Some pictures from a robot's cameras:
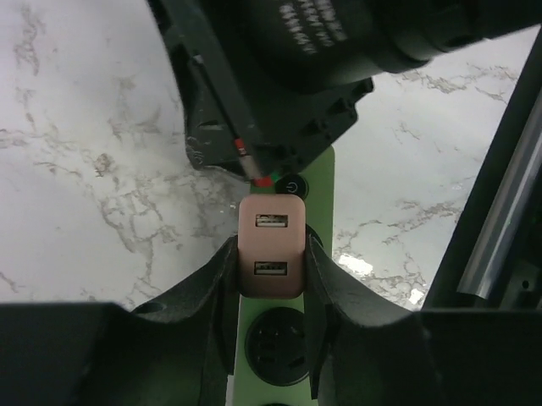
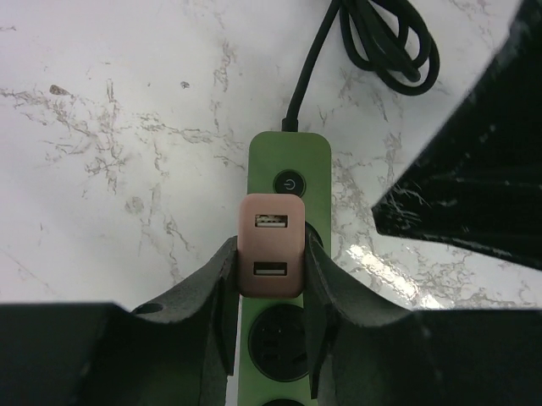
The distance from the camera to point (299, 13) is 0.255 metres.
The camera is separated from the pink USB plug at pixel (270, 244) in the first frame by 0.124 metres.
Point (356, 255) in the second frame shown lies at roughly 0.235 metres from the camera.
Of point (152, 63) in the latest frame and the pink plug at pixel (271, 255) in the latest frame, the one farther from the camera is point (152, 63) in the latest frame.
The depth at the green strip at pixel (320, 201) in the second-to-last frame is 0.175 metres.
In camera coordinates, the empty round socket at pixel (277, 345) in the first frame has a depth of 0.161 metres.
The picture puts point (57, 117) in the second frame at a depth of 0.244 metres.
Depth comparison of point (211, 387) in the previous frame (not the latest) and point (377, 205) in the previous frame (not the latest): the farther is point (377, 205) in the previous frame (not the latest).
